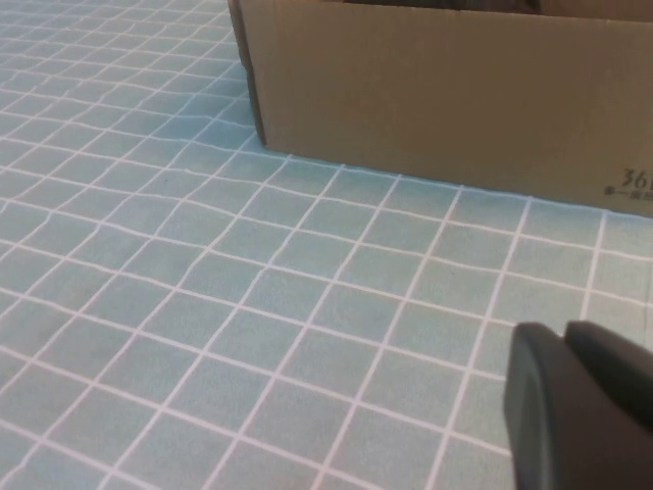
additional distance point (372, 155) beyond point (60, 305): 6.7 cm
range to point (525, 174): 42.9 cm
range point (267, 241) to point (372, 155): 11.0 cm
